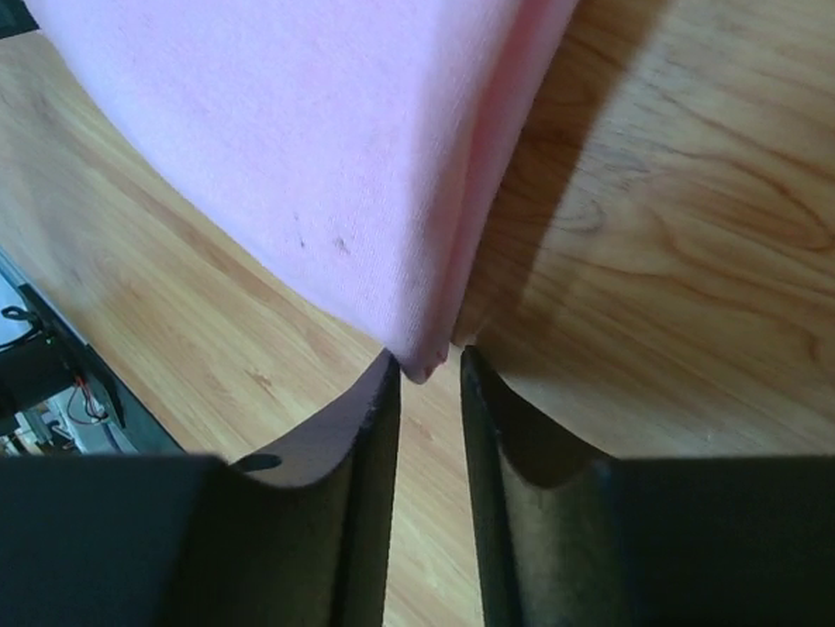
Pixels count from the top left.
* **the pink cloth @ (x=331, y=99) along-axis offset from the jaw tips (mm):** 16
* **lateral correction for the pink cloth:** left
